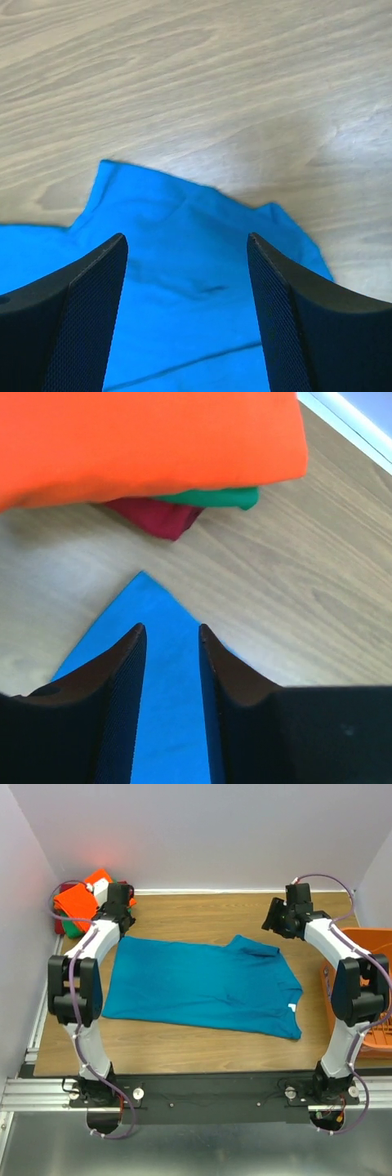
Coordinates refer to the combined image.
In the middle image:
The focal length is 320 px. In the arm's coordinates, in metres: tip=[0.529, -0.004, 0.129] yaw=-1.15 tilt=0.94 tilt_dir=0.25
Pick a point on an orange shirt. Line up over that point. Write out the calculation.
Orange shirt: pixel (108, 441)
Where the gripper would land: (146, 622)
Error right in the picture ≈ -0.028 m
Error up in the picture ≈ 0.094 m
Picture right, in the arm's axes = (cos(yaw), sin(yaw)) = (cos(-1.15), sin(-1.15)) = (0.408, -0.913)
Picture up, in the arm's axes = (-sin(yaw), cos(yaw)) = (0.913, 0.408)
Move = error right * picture right + error up * picture up = -0.028 * (0.408, -0.913) + 0.094 * (0.913, 0.408) = (0.074, 0.064) m
Goal = tip + move = (0.529, -0.004) + (0.074, 0.064) = (0.603, 0.060) m
Distance to move = sqrt(0.074^2 + 0.064^2) = 0.098 m
Lined up before the move (within 0.02 m)? 0.098 >= 0.02, so no
